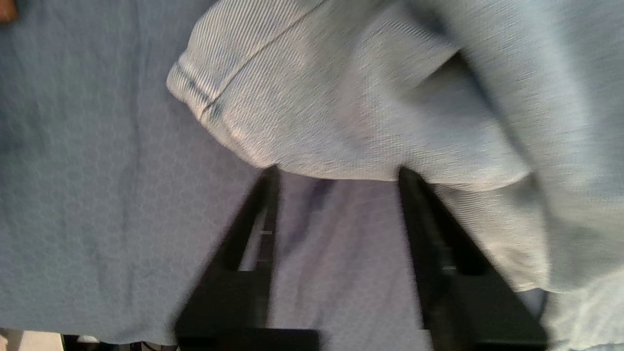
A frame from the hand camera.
Give me the range from the camera to pixel (340, 158).
[A] 44 centimetres
[B] 12 centimetres
[C] 85 centimetres
[D] 22 centimetres
Answer: [B] 12 centimetres
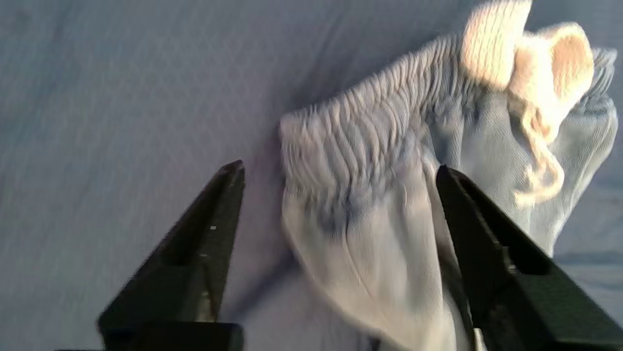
Give me the range from the camera to pixel (168, 253).
[A] 14 centimetres
[B] 7 centimetres
Answer: [B] 7 centimetres
